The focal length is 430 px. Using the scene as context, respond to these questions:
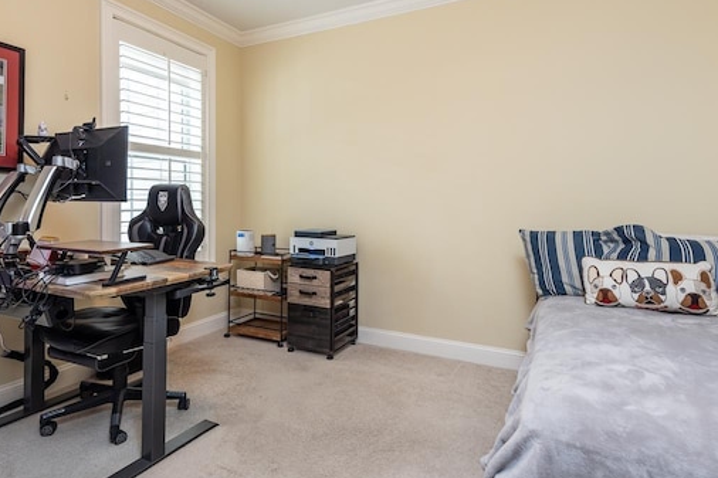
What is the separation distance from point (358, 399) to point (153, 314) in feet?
4.31

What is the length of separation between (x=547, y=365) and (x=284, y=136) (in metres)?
3.06

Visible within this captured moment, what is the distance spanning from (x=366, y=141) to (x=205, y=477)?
2629 millimetres

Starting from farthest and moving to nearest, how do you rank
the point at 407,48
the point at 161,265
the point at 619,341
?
the point at 407,48 → the point at 161,265 → the point at 619,341

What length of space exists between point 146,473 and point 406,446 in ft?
3.80

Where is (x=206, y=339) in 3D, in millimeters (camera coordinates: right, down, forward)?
(-1292, 851, 3526)

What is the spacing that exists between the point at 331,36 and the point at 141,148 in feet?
5.93

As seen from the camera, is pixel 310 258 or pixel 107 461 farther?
pixel 310 258

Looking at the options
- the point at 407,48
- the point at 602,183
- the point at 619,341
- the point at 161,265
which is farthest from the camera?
the point at 407,48

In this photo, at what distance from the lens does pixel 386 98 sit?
11.3 ft

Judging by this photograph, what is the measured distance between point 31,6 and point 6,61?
1.32 ft

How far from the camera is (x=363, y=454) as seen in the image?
1.96 m

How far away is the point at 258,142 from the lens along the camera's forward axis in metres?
3.98

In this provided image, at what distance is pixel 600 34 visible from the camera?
9.20 ft

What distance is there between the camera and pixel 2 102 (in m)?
2.18

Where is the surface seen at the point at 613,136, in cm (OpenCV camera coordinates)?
(159, -64, 279)

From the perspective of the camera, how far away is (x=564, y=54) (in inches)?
114

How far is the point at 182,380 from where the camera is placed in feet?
8.79

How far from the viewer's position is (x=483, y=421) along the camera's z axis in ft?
7.50

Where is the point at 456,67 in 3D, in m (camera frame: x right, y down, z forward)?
(0.70, -1.26, 3.20)

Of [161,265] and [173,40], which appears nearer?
[161,265]

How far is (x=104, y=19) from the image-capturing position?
8.97ft

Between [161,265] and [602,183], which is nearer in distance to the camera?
[161,265]
